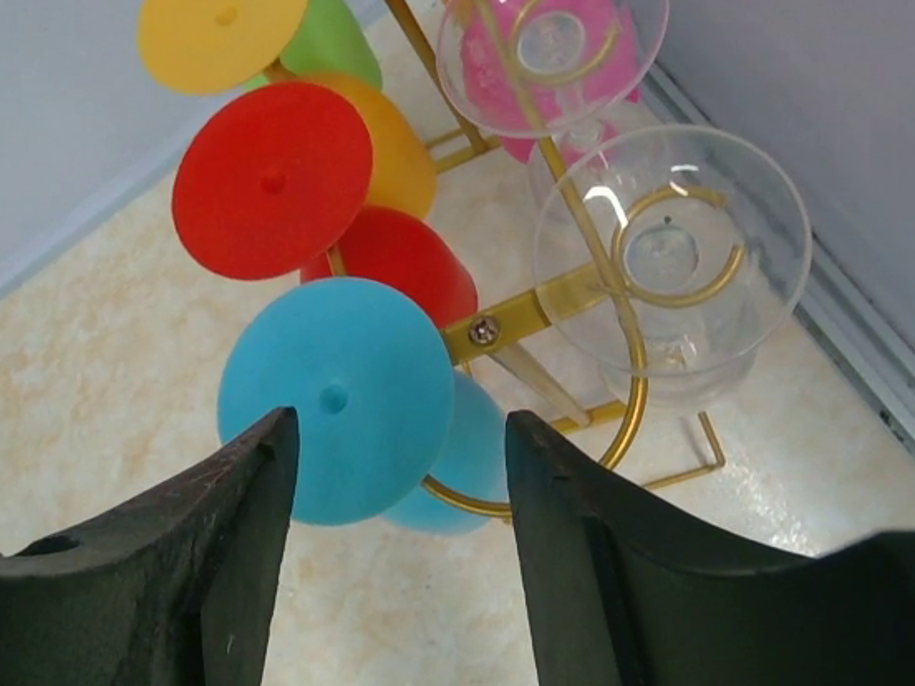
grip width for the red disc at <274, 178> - 0.072 m.
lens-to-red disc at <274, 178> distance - 0.220 m.
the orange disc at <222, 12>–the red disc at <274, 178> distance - 0.074 m.
